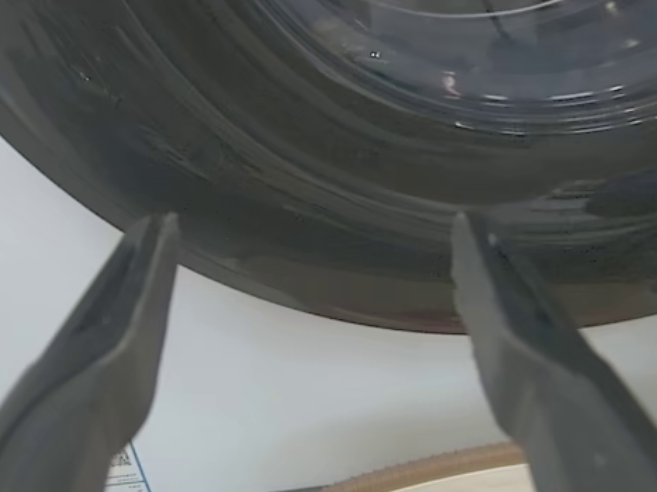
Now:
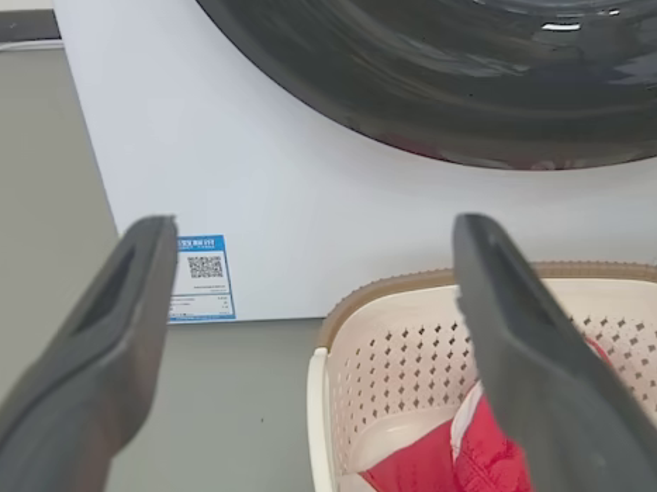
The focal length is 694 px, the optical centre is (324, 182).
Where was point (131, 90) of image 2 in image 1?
out of view
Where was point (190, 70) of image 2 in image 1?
[38, 232]
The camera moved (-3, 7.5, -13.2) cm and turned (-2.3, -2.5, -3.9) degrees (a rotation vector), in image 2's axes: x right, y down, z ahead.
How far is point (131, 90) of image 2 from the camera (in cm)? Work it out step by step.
Match in image 1: out of view, so can't triangulate
Depth ≈ 46.4 cm
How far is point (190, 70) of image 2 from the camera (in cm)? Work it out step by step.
Match in image 1: (38, 232)
Lens distortion: small
With the camera's turn undone = (38, 232) rotated by (2.3, 2.5, 3.9) degrees = (71, 185)
Parallax in x = 71 - 190 = -119 px
Pixels from centre = 71 - 324 = -253 px
Depth = (focal length × move right - pixels from centre × move ahead) / parallax = (694 × (-3) - (-253) × (-13.2)) / (-119) = (-2082 - 3339.6) / (-119) = -5421.6 / (-119) = 45.6 cm
